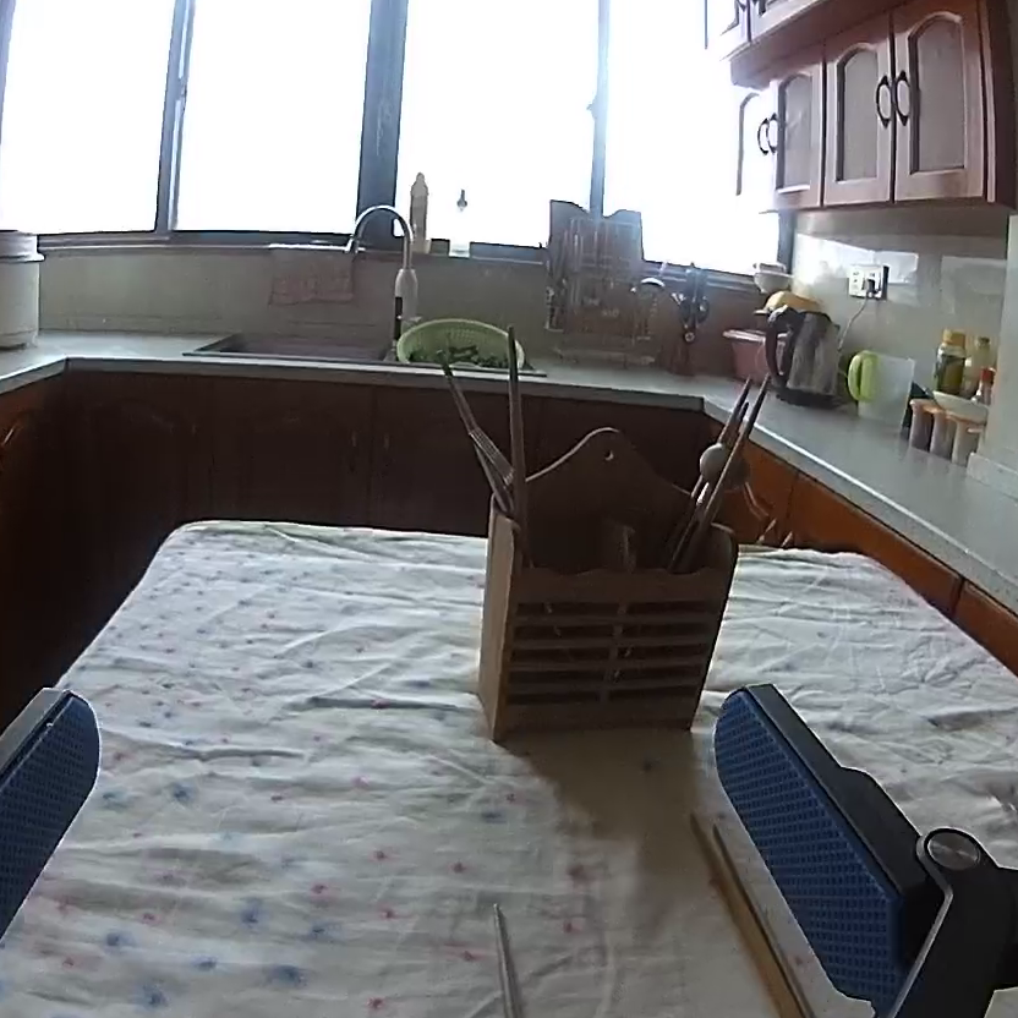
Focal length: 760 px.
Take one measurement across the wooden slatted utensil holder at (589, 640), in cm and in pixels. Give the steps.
Actual size ≈ 19.0 cm
Edge pixels: (598, 727), (620, 434)
Size in pixels = √((620 − 598)² + (727 − 434)²) = 294 px
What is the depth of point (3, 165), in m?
2.182
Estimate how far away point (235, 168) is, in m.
2.204
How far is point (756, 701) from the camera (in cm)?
9.9
